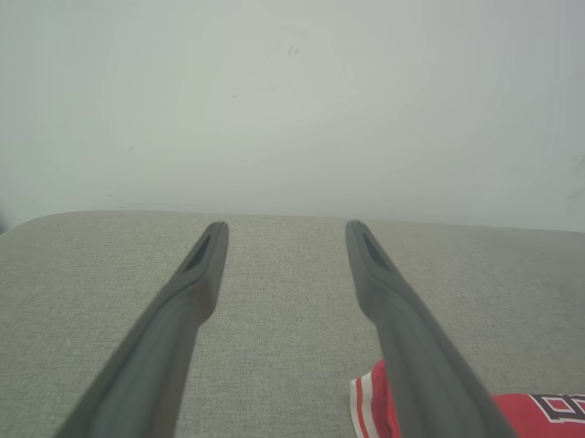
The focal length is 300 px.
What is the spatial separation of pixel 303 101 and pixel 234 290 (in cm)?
42.7

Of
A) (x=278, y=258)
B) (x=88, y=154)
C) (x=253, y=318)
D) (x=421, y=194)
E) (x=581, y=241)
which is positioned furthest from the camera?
(x=421, y=194)

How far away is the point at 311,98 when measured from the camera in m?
0.591

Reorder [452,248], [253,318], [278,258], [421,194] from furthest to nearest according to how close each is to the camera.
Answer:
[421,194] > [452,248] > [278,258] > [253,318]

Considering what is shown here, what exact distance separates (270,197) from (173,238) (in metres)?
0.317

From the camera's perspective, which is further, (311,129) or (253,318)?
(311,129)

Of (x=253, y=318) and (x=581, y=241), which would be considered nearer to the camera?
(x=253, y=318)

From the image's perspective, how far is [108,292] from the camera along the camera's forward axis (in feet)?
0.990

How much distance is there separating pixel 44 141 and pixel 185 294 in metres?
0.743

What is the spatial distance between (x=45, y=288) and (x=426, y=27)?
709 mm

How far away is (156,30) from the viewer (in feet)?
1.707

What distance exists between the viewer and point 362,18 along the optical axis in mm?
528

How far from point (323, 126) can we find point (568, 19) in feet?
1.766

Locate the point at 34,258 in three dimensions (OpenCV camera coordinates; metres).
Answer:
(-0.303, 0.047, 0.350)

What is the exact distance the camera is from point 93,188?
662mm

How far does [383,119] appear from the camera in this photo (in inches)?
24.35

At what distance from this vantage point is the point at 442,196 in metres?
0.713

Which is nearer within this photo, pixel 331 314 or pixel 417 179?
pixel 331 314

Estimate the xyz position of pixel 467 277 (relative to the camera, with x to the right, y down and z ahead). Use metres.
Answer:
(0.219, 0.073, 0.369)

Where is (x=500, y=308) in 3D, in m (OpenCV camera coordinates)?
(0.230, 0.099, 0.323)

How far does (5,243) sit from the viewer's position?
37.9 centimetres

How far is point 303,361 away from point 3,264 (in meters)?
0.356

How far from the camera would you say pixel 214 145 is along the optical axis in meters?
0.628
